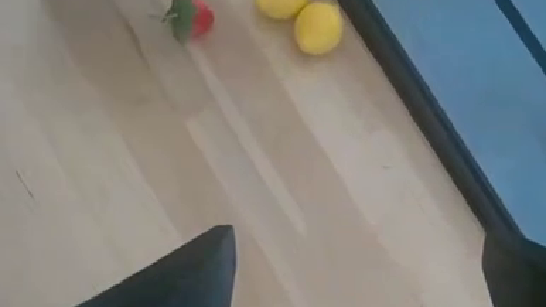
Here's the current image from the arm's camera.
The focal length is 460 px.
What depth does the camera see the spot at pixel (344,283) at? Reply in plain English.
Roughly 36.9 cm from the viewpoint.

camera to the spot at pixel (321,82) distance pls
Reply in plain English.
Looks like 42.8 cm.

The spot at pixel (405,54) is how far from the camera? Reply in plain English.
44.3 cm from the camera.

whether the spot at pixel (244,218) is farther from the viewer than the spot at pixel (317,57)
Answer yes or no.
No

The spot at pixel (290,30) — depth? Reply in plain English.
That's 43.8 cm.

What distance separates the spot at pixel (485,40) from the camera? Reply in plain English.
Maybe 166.2 cm.

